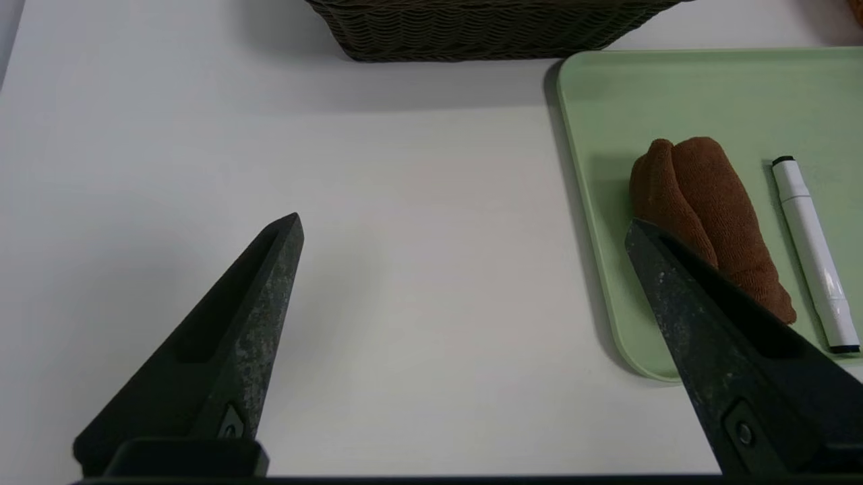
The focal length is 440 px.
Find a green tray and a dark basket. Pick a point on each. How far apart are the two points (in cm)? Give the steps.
Green tray: at (768, 100), depth: about 37.9 cm
Dark basket: at (385, 29), depth: about 30.7 cm
Gap across the image: about 33.2 cm
Depth gap = 37.9 - 30.7 = 7.2 cm
Total distance = sqrt(gap across the image^2 + depth gap^2) = sqrt(33.2^2 + 7.2^2) = 34.0 cm
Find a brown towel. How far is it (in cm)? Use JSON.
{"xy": [688, 192], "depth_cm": 27.8}
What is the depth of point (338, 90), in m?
0.351
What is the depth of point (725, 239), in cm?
26.2
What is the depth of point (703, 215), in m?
0.270
